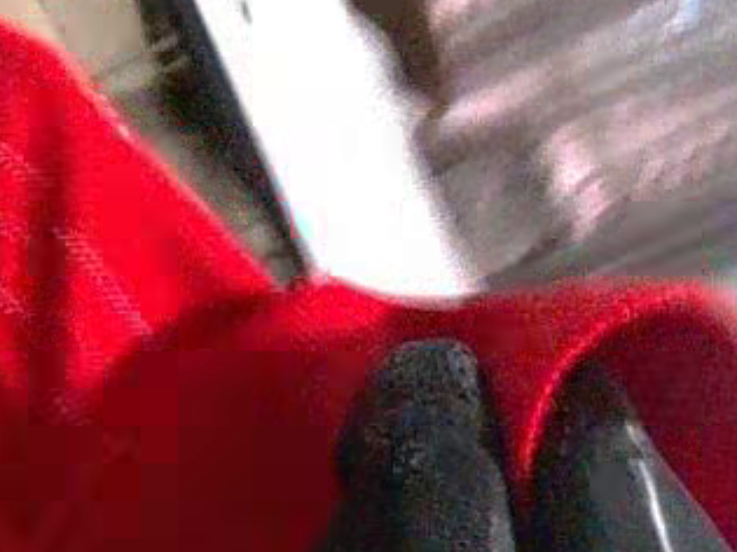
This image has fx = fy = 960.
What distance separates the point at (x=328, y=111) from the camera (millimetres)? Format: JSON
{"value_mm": 920}
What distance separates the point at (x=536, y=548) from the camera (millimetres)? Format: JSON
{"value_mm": 66}
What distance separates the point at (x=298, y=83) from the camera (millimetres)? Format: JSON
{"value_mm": 853}
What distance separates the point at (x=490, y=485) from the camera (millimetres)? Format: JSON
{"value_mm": 65}
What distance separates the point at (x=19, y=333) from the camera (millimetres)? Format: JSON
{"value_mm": 157}
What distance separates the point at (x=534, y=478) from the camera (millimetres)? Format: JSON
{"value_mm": 72}
